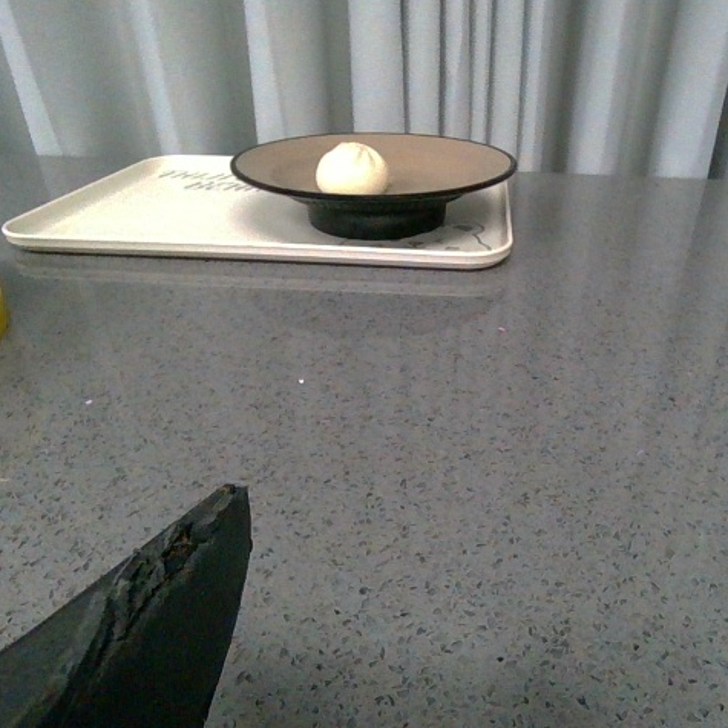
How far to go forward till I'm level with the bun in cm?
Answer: around 39.7 centimeters
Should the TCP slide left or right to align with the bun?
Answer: left
